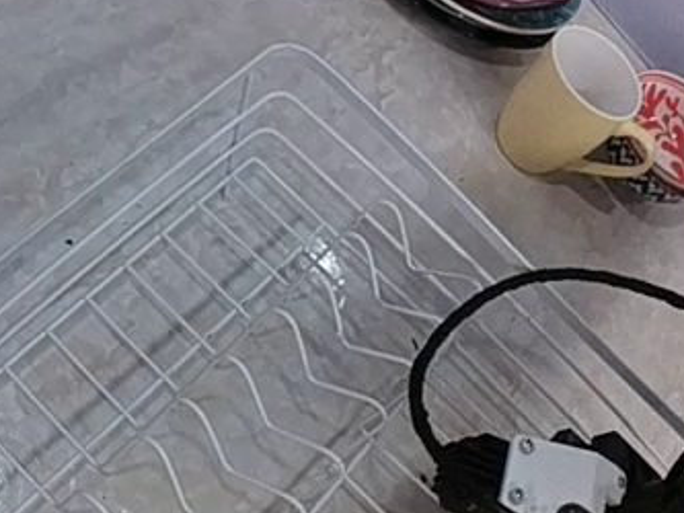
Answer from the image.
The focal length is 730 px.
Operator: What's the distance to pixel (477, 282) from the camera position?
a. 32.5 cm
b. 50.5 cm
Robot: b
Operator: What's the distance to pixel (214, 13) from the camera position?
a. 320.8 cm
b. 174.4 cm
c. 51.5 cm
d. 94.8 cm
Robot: c
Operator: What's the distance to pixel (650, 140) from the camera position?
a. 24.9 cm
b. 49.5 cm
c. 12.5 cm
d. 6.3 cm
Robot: b
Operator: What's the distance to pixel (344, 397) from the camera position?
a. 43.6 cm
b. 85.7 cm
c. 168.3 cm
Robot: a
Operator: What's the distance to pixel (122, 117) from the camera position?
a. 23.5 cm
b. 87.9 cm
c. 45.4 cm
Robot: c
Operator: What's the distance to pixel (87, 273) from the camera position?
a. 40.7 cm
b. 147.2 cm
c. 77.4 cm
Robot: a
